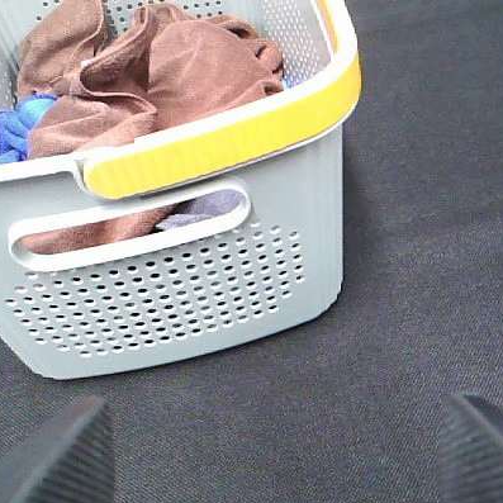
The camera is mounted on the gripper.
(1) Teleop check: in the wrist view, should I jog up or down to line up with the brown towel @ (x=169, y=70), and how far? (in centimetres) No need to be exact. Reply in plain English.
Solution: Go 5 centimetres up.
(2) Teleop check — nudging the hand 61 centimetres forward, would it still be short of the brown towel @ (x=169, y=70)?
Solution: no
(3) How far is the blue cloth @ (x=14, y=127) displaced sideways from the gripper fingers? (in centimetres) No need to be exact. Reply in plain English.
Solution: My estimate is 19 centimetres left.
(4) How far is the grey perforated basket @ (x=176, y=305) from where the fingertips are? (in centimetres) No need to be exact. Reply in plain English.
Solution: Distance is 26 centimetres.
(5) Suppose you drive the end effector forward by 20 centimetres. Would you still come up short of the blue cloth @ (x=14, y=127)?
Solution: yes
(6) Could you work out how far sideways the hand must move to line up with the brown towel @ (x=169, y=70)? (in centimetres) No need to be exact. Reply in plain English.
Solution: Close to 8 centimetres left.
